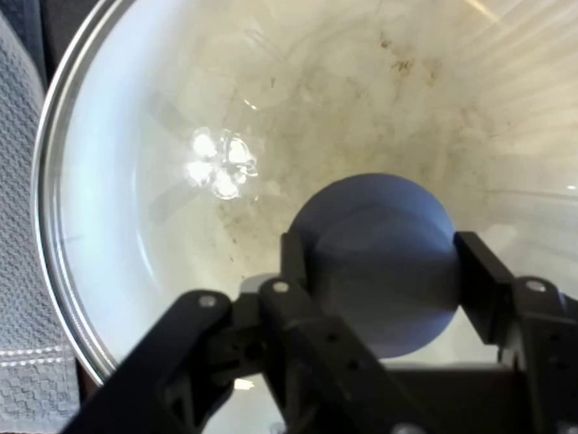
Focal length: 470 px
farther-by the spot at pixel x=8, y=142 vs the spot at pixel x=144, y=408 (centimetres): 17.6
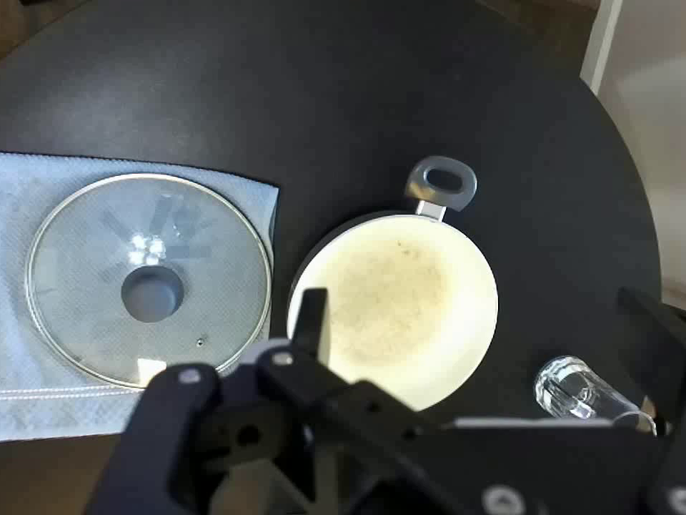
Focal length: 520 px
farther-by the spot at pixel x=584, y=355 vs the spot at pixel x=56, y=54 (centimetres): 25.7
